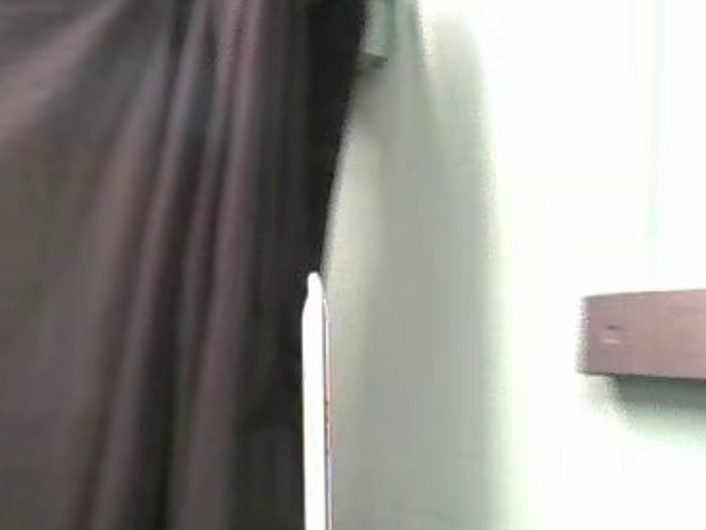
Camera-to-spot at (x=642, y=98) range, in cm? 86.6 cm
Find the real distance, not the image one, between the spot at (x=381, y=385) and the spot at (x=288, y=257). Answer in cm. 30.4 cm
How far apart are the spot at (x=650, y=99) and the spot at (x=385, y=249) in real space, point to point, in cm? 55.5 cm
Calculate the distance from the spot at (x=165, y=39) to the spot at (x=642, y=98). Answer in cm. 79.1 cm
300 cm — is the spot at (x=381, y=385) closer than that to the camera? yes
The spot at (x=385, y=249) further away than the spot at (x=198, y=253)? yes
